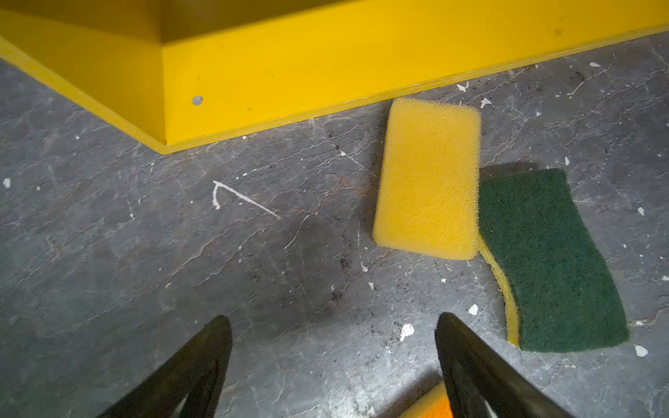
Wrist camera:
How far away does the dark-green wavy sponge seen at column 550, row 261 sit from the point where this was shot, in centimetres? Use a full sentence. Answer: The depth of the dark-green wavy sponge seen at column 550, row 261 is 15.6 cm.
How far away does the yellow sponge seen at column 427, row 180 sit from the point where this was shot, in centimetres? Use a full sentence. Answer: The depth of the yellow sponge seen at column 427, row 180 is 17.3 cm.
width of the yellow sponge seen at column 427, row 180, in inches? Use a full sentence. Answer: The yellow sponge seen at column 427, row 180 is roughly 2.8 in across.
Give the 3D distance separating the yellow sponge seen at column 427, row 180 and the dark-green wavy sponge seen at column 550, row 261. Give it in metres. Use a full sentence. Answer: Going straight from the yellow sponge seen at column 427, row 180 to the dark-green wavy sponge seen at column 550, row 261 covers 0.092 m.
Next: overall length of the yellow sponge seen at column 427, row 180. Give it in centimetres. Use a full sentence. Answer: The object referred to as the yellow sponge seen at column 427, row 180 is roughly 11.3 cm long.
